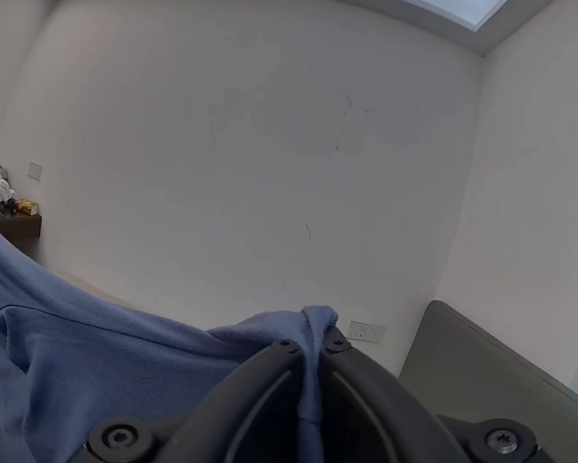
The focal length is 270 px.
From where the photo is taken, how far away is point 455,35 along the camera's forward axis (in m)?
0.993

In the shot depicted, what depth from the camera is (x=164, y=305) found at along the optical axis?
4.079 ft

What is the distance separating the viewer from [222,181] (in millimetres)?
1180

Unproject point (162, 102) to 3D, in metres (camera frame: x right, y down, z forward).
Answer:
(-0.645, -0.626, 1.169)

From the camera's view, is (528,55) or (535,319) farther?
(528,55)

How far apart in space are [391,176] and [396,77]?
49.7 centimetres

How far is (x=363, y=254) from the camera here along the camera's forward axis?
1169 mm

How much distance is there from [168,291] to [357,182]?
40.44 inches

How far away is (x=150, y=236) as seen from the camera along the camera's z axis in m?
1.220

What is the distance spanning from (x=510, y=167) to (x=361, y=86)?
2.460 ft

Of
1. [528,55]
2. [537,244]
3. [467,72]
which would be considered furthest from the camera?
[467,72]

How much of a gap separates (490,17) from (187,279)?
1.925 m

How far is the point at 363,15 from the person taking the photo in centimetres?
107.2

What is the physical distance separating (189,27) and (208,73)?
355mm

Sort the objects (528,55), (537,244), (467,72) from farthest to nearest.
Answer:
(467,72) > (528,55) > (537,244)

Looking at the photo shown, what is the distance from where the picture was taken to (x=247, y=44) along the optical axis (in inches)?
44.19

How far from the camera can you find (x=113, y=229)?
1.232m

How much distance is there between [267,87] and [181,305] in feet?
3.618

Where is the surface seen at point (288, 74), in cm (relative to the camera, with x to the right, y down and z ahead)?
(-1.7, -72.5, 112.5)

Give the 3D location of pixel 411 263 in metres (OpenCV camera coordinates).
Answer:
(0.559, 0.153, 1.158)

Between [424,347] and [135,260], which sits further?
[135,260]

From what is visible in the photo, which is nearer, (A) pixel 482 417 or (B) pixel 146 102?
(A) pixel 482 417

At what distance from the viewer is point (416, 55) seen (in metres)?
1.073
